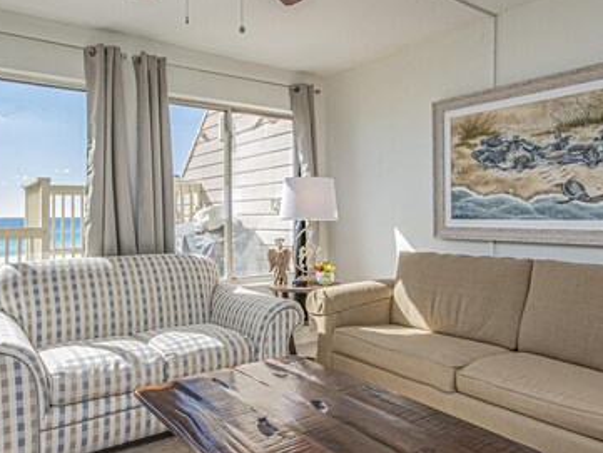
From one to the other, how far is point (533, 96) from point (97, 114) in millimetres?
2784

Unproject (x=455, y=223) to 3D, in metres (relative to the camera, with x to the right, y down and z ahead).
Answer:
(1.06, -0.03, 3.49)

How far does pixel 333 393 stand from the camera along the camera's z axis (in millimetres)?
1975

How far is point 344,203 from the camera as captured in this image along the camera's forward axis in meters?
4.43

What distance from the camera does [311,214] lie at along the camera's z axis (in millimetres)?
3555

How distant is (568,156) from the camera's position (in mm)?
2897

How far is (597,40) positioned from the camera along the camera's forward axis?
2.79 meters

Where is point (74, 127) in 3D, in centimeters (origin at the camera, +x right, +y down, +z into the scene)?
(-164, -71, 338)

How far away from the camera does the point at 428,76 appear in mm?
3694

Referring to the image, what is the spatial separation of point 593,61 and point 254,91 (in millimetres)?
2458

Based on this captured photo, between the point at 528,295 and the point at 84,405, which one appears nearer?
the point at 84,405

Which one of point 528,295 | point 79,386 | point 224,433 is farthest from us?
point 528,295

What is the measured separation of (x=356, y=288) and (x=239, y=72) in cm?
206

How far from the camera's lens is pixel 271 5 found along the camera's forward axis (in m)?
2.96

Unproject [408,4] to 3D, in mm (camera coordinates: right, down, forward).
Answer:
(658, -1389, 3045)

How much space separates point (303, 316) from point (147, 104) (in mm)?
1837

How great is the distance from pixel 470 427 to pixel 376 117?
114 inches

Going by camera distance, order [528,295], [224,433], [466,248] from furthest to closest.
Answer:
[466,248]
[528,295]
[224,433]

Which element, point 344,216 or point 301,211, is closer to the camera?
point 301,211

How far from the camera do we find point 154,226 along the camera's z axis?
11.3 ft

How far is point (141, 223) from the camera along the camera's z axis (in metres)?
3.38

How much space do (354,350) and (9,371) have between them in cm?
189

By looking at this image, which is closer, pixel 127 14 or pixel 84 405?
pixel 84 405
